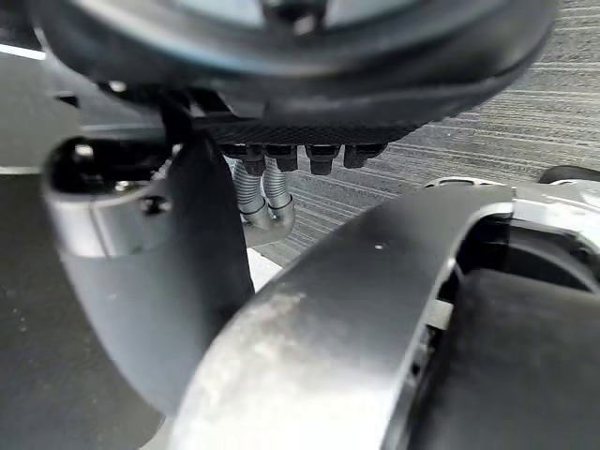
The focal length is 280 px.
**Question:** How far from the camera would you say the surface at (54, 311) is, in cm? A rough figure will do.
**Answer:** 14 cm.

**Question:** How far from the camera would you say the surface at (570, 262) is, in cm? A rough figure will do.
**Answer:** 10 cm.

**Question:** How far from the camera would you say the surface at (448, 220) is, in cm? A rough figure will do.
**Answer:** 7 cm.

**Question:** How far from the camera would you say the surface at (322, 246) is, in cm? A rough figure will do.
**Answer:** 7 cm.

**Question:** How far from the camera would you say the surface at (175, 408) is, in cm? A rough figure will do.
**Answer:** 6 cm.

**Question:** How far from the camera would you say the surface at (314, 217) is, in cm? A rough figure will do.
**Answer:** 90 cm.

